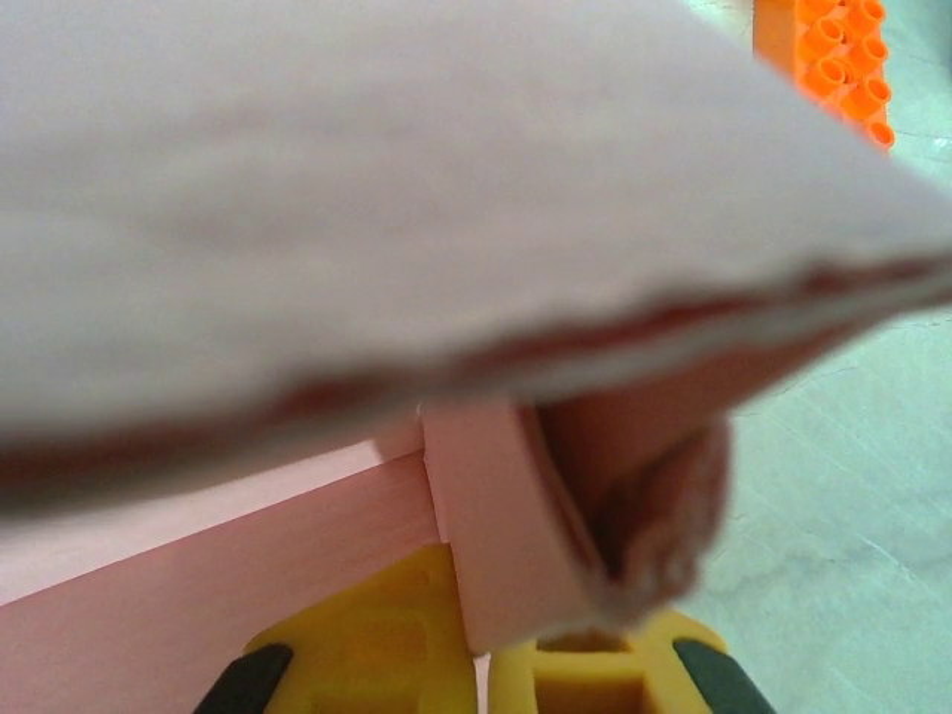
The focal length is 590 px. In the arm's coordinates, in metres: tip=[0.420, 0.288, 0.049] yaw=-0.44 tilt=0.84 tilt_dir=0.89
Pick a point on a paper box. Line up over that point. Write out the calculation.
Paper box: at (223, 521)
Going straight down, the gripper lands at: (439, 578)
Error right in the image ≈ -0.044 m
Error up in the image ≈ 0.010 m
Image right, in the arm's axes = (cos(yaw), sin(yaw)) = (cos(-0.44), sin(-0.44)) = (0.905, -0.426)
Image up, in the arm's axes = (-sin(yaw), cos(yaw)) = (0.426, 0.905)
Move = error right · image right + error up · image up = -0.044 · (0.905, -0.426) + 0.010 · (0.426, 0.905) = (-0.036, 0.028) m
Goal = tip + move = (0.420, 0.288) + (-0.036, 0.028) = (0.384, 0.316) m
Distance to move = √((-0.036)² + 0.028²) = 0.046 m
Lined up to begin with (within 0.02 m)? 0.046 ≥ 0.02, so no
